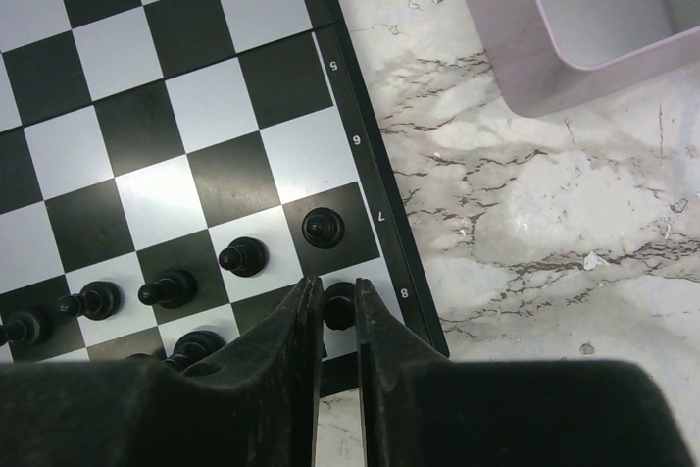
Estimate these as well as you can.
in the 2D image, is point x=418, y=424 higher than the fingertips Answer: No.
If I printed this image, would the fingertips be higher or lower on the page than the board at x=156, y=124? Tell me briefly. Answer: In the image, the fingertips appear lower than the board at x=156, y=124.
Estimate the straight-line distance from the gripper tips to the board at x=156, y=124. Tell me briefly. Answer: Looks like 101 mm.
